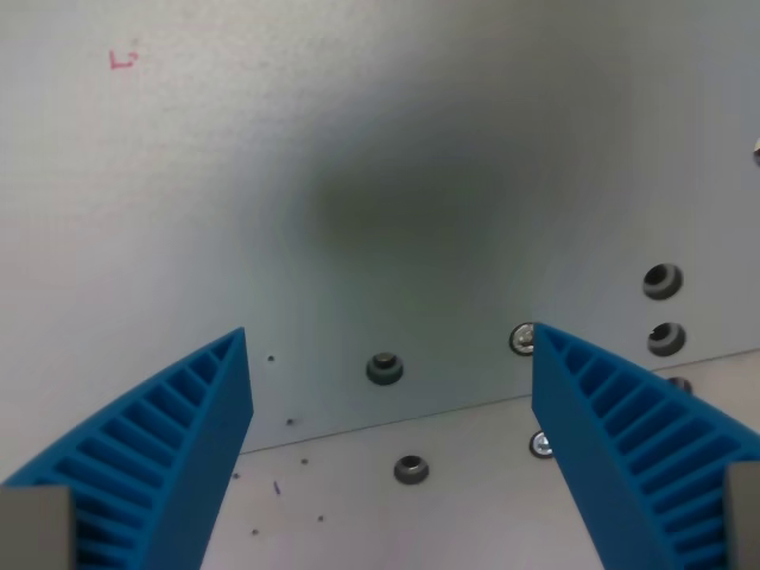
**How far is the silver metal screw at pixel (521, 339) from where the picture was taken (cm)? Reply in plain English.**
Along the camera's viewing axis, the silver metal screw at pixel (521, 339) is 35.0 cm out.

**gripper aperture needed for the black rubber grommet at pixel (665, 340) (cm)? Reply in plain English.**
The estimated width of the black rubber grommet at pixel (665, 340) is 1.8 cm.

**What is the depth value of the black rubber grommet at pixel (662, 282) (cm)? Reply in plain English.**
The distance between the camera and the black rubber grommet at pixel (662, 282) comes out to 33.9 cm.

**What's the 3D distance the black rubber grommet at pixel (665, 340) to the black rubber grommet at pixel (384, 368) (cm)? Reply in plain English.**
distance from the black rubber grommet at pixel (665, 340) to the black rubber grommet at pixel (384, 368) is roughly 13.7 cm

